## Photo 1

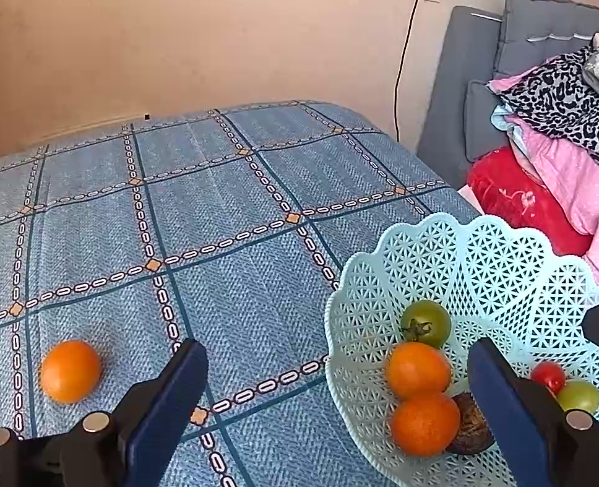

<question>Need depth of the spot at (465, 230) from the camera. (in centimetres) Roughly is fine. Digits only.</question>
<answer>27</answer>
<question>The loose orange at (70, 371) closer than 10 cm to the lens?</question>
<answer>no</answer>
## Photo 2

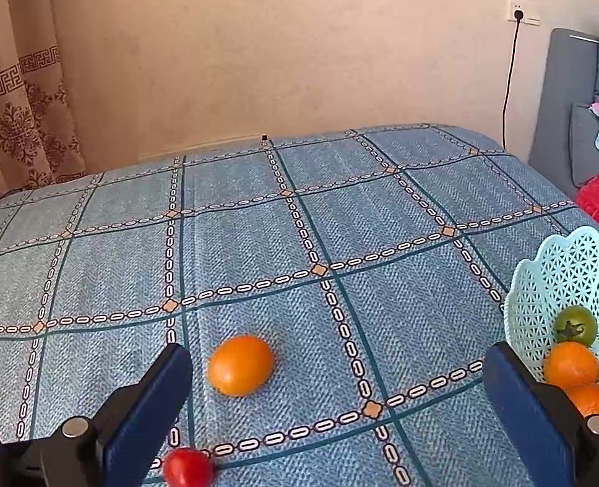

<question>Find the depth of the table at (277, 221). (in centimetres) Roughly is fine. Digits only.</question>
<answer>37</answer>
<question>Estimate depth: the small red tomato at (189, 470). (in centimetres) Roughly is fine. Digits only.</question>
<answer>17</answer>
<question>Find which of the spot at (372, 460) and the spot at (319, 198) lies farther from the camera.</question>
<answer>spot at (319, 198)</answer>
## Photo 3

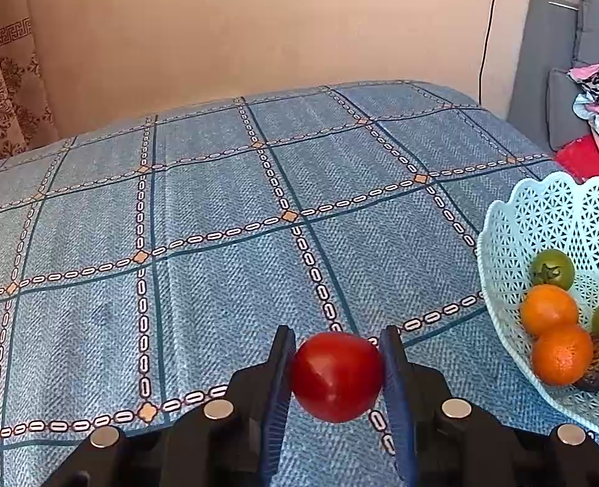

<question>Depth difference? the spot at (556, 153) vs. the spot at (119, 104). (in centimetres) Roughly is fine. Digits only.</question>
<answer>22</answer>
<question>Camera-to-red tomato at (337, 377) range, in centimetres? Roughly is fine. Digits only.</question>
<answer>10</answer>
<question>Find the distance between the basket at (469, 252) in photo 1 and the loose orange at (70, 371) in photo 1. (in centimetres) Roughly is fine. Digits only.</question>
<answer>29</answer>
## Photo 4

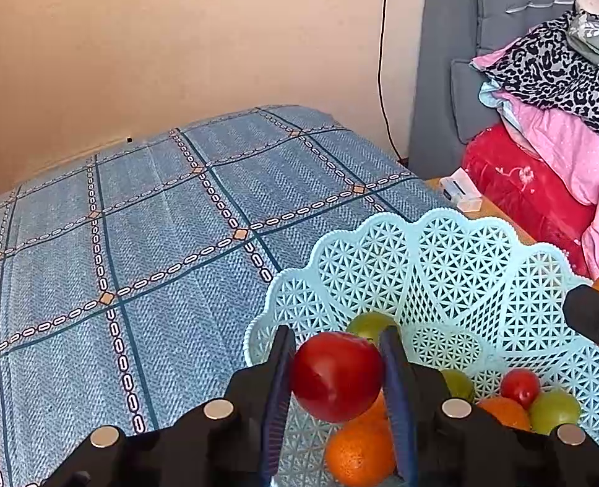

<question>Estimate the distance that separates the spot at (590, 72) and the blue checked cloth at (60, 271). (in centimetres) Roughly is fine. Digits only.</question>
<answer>142</answer>
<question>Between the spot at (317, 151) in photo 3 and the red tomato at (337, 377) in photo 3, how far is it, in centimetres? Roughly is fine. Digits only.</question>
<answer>31</answer>
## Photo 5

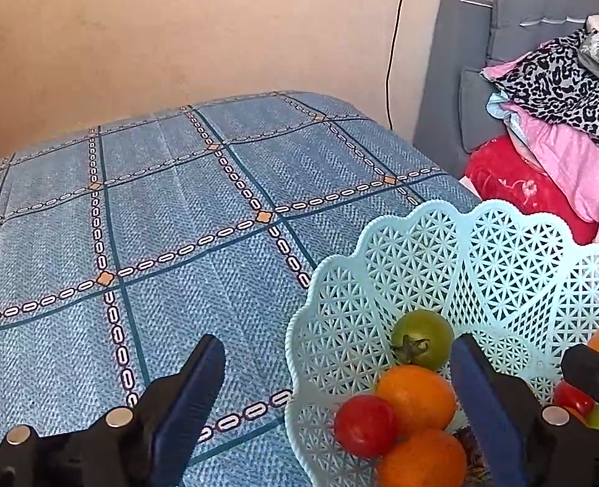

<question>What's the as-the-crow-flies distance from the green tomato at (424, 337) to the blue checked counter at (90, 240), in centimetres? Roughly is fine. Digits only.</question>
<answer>24</answer>
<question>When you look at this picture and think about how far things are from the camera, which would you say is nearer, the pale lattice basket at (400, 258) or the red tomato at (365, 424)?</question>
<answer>red tomato</answer>
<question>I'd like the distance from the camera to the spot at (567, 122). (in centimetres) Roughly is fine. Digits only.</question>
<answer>95</answer>
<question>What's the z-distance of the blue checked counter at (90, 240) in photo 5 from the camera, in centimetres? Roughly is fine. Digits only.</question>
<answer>26</answer>
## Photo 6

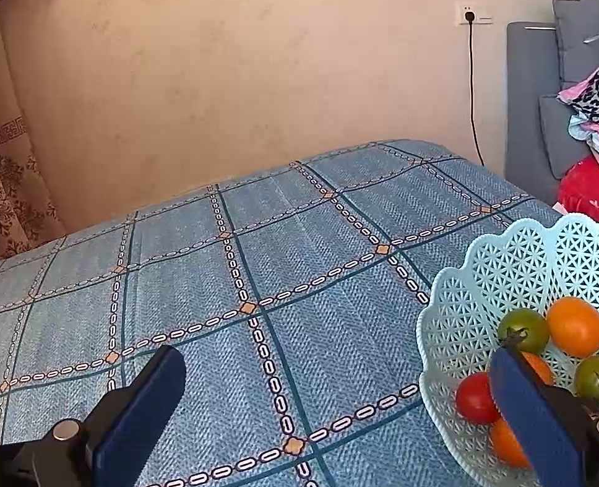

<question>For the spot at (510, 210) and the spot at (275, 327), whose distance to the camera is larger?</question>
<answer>spot at (510, 210)</answer>
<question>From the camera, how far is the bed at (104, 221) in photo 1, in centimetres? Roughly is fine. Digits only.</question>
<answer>32</answer>
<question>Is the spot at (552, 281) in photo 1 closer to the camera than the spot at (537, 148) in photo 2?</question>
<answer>yes</answer>
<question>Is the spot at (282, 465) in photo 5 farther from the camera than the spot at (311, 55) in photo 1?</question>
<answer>no</answer>
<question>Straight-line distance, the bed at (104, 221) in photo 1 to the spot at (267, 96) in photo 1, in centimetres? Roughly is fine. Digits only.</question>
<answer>98</answer>
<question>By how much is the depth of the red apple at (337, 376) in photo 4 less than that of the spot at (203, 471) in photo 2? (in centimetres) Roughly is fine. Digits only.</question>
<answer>7</answer>
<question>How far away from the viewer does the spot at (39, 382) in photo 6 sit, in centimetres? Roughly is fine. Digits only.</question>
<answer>26</answer>
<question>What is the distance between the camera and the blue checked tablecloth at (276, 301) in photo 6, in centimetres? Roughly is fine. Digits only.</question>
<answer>31</answer>
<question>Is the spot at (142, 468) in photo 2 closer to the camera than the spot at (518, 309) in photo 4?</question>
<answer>yes</answer>
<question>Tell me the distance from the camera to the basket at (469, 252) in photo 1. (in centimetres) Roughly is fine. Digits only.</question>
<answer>27</answer>
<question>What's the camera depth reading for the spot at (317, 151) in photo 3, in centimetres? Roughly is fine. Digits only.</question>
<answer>38</answer>
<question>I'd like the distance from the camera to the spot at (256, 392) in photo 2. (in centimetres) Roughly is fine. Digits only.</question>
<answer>23</answer>
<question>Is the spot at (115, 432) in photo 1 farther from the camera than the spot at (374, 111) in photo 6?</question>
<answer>no</answer>
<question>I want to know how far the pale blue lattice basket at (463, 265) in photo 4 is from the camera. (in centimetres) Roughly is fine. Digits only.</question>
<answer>25</answer>
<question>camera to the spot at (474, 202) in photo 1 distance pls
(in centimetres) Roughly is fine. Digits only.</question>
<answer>108</answer>
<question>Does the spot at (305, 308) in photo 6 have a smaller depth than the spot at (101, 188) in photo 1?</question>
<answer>yes</answer>
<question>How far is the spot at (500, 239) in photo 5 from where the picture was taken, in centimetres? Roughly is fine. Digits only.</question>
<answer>22</answer>
